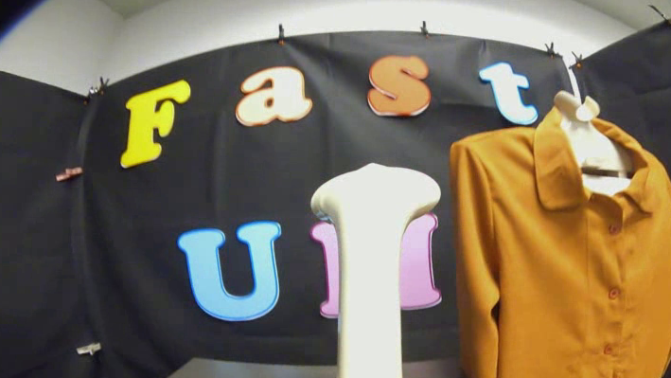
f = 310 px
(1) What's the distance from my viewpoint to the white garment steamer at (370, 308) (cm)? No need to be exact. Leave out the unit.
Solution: 13
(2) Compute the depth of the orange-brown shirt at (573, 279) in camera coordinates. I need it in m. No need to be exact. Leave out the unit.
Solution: 0.29
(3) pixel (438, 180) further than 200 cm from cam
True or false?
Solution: False.
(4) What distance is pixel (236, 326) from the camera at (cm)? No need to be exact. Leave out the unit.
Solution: 82
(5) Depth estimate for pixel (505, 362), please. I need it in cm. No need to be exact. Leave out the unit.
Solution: 27
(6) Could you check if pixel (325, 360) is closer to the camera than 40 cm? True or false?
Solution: False.
